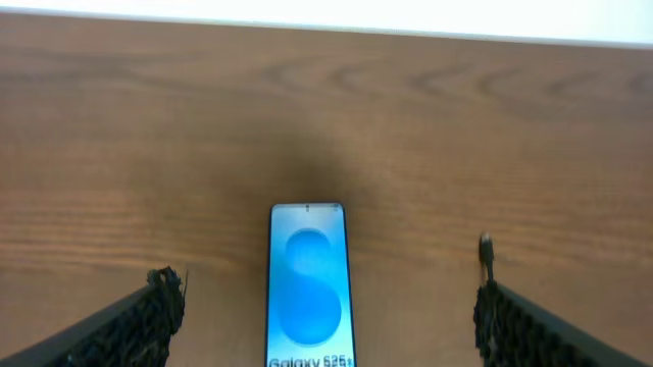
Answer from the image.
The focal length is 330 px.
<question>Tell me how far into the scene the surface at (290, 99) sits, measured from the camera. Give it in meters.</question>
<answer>about 0.415 meters</answer>
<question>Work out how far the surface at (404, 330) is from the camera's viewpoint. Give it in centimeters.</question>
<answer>about 29.9 centimeters</answer>
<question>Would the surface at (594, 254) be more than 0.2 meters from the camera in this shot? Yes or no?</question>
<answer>yes</answer>
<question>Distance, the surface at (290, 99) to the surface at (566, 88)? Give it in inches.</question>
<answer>about 15.7 inches</answer>
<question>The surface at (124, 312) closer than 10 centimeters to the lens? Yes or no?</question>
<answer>yes</answer>
